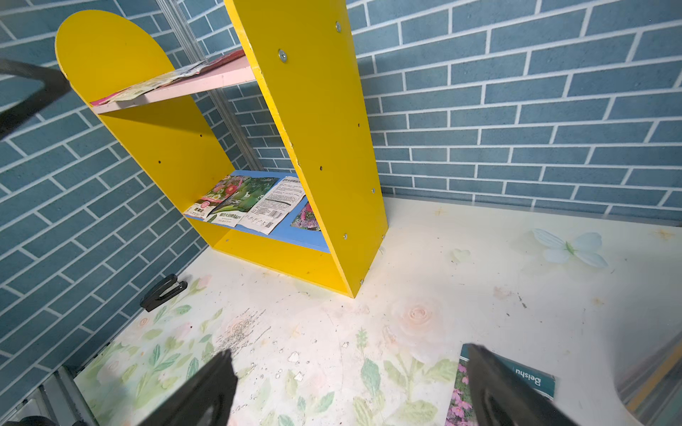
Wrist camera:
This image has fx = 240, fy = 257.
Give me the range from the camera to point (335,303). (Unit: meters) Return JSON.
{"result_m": 0.501}
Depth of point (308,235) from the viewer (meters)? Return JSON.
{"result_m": 0.452}
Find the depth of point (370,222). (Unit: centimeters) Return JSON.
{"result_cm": 51.4}
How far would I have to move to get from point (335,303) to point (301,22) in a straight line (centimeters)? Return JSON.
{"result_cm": 43.7}
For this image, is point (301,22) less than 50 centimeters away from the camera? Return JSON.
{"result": true}
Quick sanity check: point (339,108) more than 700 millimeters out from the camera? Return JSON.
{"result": false}
